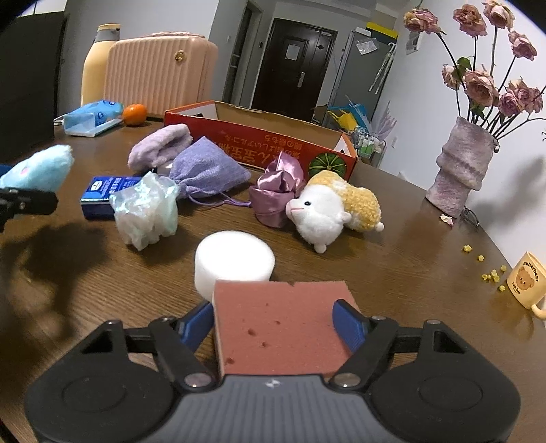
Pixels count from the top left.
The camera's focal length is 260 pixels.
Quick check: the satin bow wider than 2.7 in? no
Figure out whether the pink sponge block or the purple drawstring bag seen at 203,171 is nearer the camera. the pink sponge block
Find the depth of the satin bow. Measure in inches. 10.3 in
